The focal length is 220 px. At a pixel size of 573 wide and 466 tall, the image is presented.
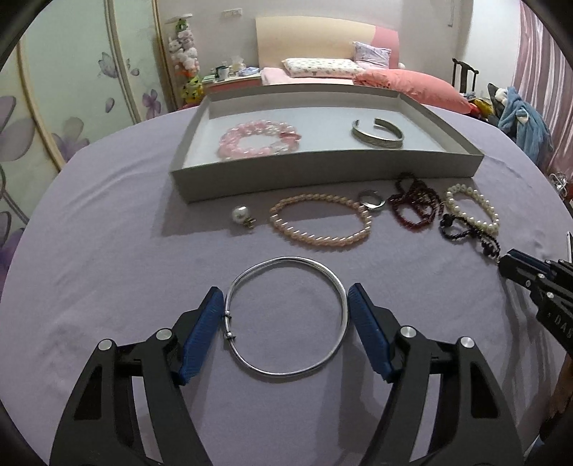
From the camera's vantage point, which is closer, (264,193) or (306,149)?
(264,193)

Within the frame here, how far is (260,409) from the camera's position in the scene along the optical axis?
0.271 ft

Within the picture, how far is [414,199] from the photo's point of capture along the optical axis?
16.6 centimetres

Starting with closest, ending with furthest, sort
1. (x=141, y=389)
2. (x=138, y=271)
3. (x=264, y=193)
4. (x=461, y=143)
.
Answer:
1. (x=141, y=389)
2. (x=138, y=271)
3. (x=264, y=193)
4. (x=461, y=143)

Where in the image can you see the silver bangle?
(287, 315)

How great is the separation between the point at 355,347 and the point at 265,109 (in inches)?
12.01

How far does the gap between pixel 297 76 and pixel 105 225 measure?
1.76 meters

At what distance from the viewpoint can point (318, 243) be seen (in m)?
0.14

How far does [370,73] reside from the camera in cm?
106.2

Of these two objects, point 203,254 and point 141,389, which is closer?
point 141,389

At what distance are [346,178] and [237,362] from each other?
155 millimetres

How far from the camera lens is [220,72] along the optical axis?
4.877 ft

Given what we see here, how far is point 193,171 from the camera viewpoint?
5.73 inches

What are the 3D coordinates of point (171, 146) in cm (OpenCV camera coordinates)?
(-14.4, -10.7, 23.4)

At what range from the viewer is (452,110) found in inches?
36.49

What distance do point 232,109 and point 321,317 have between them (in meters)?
0.30

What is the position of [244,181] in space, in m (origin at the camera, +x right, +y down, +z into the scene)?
(-0.031, -0.038, 0.162)

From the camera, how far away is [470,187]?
172 mm
